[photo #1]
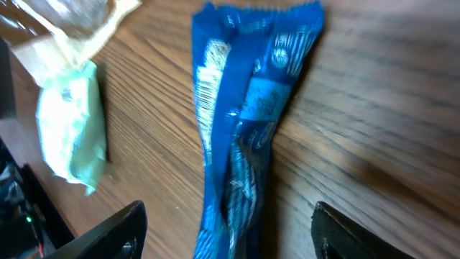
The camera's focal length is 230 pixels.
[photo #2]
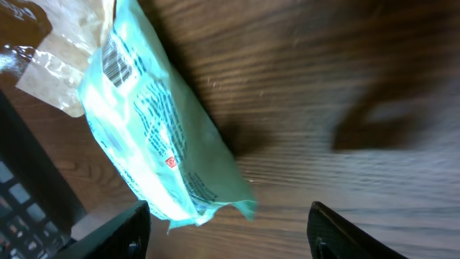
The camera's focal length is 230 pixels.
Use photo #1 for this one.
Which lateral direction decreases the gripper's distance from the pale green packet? left
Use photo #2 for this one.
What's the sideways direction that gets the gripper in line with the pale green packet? left
